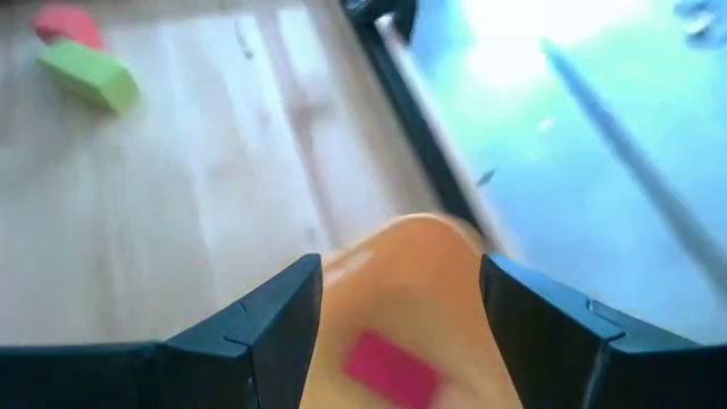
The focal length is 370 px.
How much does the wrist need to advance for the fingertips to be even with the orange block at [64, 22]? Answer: 9.6 inches
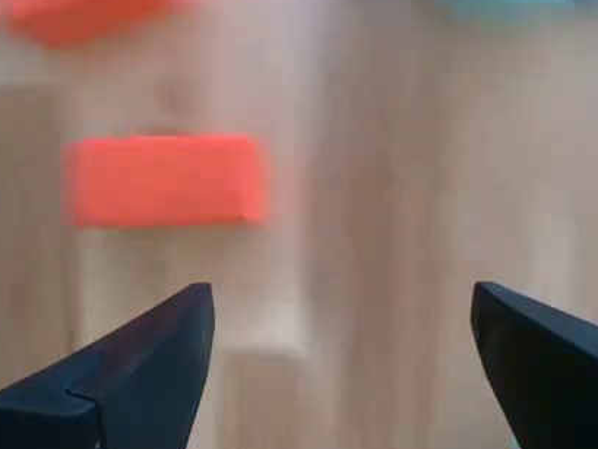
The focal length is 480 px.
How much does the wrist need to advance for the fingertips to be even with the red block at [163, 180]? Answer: 2.4 inches
